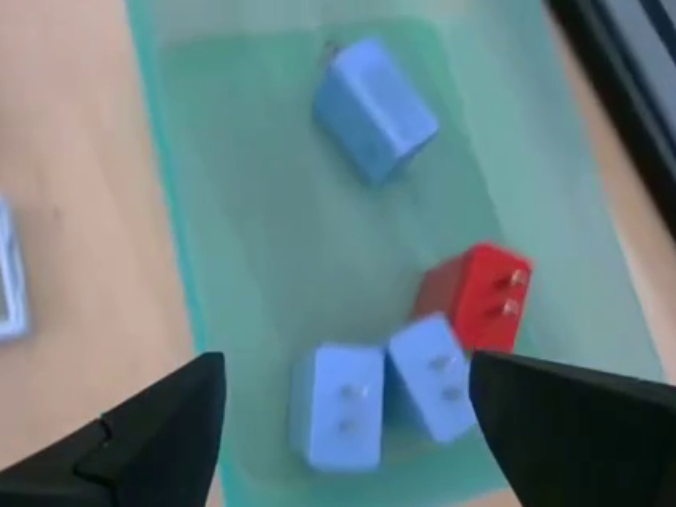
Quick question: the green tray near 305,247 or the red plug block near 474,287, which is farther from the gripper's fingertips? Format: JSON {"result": "green tray"}
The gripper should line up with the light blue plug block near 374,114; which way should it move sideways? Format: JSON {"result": "right"}
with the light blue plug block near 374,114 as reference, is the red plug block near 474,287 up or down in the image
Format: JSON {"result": "down"}
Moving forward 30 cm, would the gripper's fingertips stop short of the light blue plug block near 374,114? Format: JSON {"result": false}
